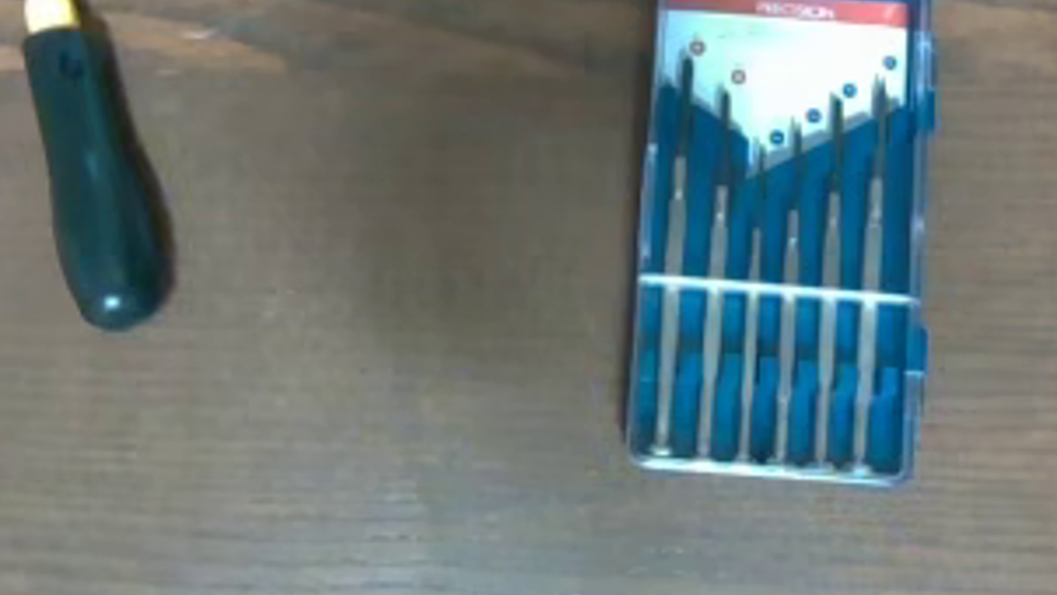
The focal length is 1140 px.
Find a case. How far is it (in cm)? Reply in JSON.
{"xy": [785, 218], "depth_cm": 28.9}
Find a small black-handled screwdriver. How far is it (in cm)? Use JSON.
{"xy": [78, 85], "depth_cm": 27.8}
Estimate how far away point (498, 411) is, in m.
0.289
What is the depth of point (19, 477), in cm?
28.2
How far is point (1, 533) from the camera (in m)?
0.281
